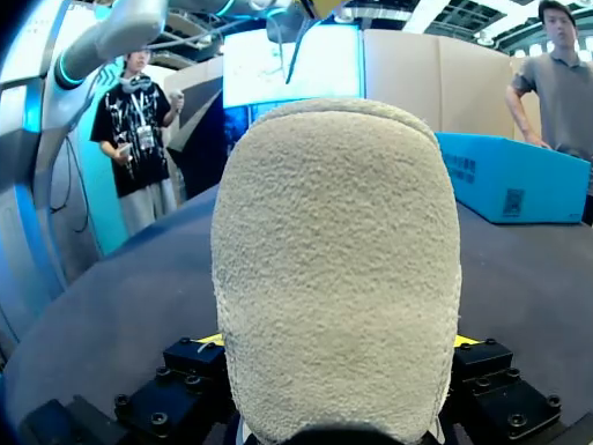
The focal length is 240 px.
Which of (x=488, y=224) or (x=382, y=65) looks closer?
(x=488, y=224)

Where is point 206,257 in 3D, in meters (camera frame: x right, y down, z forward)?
(-0.114, 0.041, 0.288)

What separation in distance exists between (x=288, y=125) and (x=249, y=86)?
74.93 inches

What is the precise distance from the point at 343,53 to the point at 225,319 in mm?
1966

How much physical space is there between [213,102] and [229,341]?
2.087m

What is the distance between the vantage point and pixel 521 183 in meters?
0.260

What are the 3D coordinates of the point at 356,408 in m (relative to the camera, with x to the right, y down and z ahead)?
(0.012, 0.044, 0.044)

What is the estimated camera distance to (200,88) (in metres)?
2.111

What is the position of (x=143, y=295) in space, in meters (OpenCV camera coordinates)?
(-0.167, 0.072, 0.215)

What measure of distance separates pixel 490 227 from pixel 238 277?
0.381 m

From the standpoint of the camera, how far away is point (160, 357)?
13.9cm

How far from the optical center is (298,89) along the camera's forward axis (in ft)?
5.313

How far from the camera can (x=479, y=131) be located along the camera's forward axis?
1558mm

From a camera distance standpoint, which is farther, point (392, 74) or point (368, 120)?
point (392, 74)

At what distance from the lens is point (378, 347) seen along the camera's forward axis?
48 millimetres

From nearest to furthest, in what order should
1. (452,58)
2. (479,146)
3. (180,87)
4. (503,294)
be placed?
(503,294) → (479,146) → (452,58) → (180,87)

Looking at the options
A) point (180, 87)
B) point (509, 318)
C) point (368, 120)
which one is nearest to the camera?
point (368, 120)

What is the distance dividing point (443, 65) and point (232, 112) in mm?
1834

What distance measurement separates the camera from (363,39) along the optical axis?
60.15 inches

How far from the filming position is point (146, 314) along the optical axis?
0.608 ft

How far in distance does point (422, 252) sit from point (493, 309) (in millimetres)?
164

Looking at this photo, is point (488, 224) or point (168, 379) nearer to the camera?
point (168, 379)

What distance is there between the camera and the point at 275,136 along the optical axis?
6.4 centimetres
